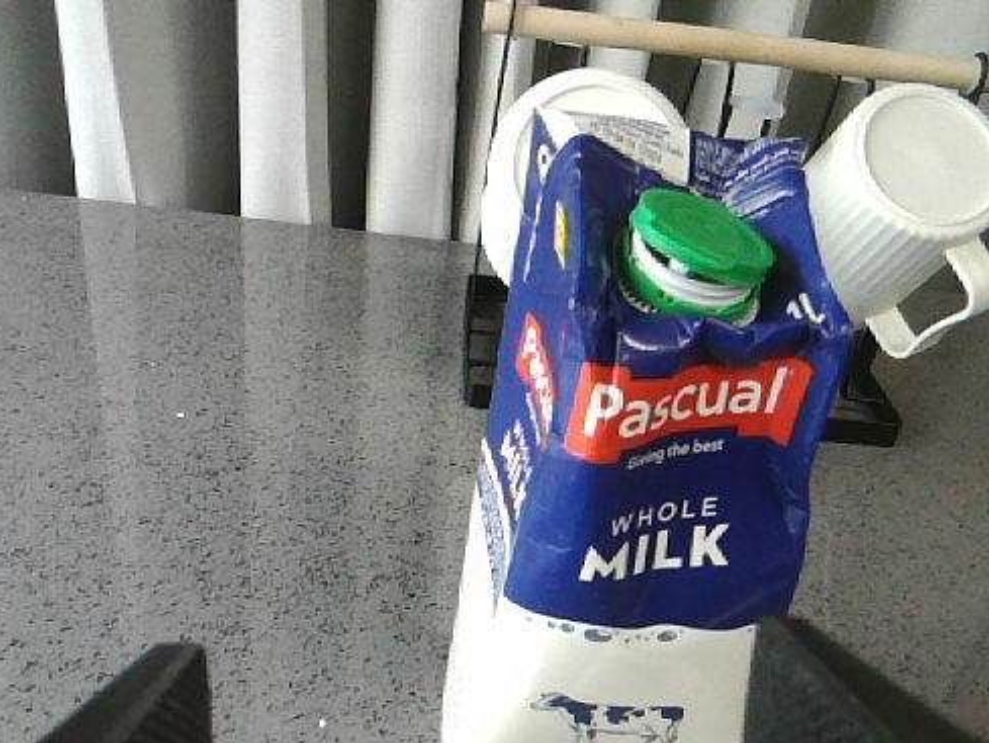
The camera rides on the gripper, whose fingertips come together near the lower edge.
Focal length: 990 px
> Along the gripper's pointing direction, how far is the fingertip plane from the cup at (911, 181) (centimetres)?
33 centimetres
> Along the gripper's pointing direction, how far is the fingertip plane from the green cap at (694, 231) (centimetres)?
10 centimetres
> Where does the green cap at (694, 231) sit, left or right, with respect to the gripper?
right
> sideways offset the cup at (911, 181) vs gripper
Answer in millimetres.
175 millimetres to the right
